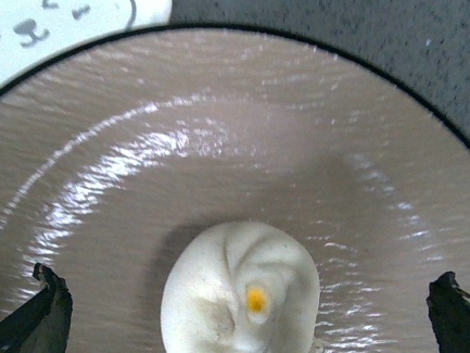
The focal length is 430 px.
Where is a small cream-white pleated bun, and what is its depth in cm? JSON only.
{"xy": [241, 317], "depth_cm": 12.5}
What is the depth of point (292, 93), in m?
0.164
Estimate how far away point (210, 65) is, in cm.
16.3
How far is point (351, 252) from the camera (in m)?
0.159
